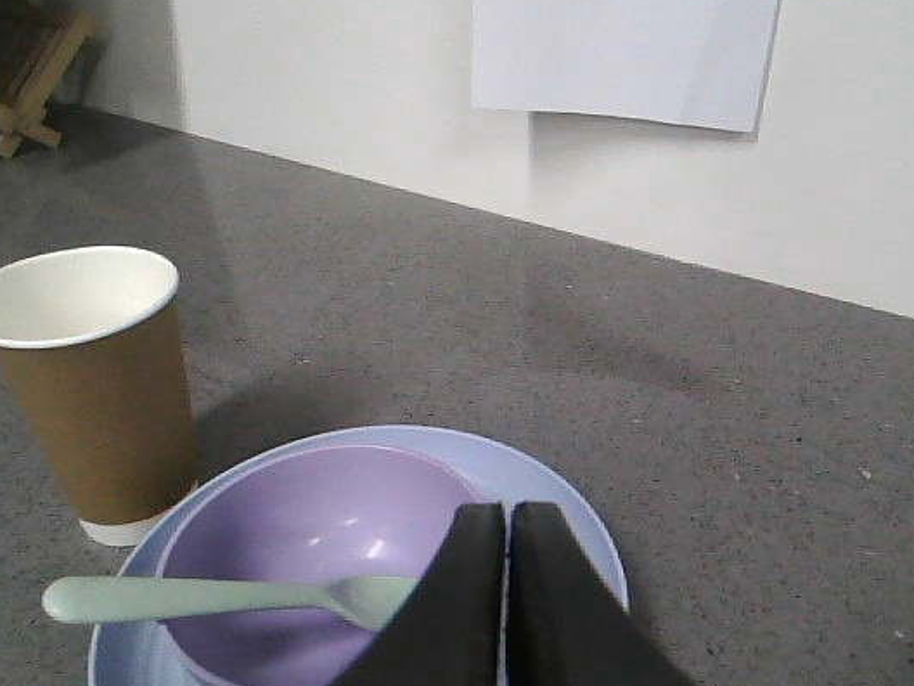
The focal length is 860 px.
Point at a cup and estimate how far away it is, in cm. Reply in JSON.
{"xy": [66, 361], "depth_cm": 35.9}
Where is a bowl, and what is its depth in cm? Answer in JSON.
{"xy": [315, 517], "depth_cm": 41.6}
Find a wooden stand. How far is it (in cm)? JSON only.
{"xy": [16, 49], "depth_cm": 92.2}
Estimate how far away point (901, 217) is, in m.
0.598
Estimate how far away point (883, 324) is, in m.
0.618
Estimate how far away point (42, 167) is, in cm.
87.6
